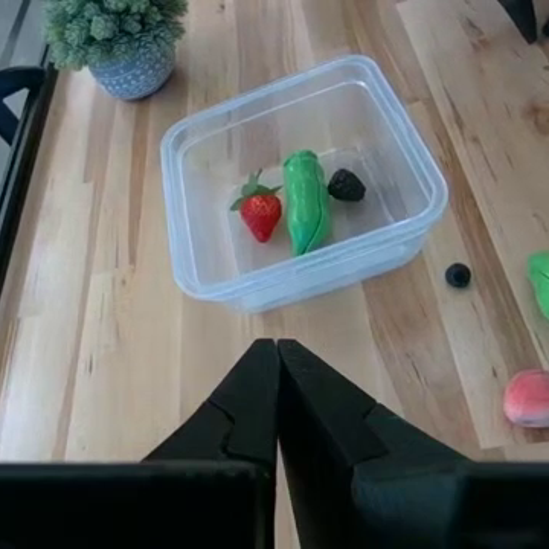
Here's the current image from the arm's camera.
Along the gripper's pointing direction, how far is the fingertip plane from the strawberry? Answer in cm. 26.3
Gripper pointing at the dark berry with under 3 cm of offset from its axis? No.
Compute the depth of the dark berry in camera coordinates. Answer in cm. 35.9
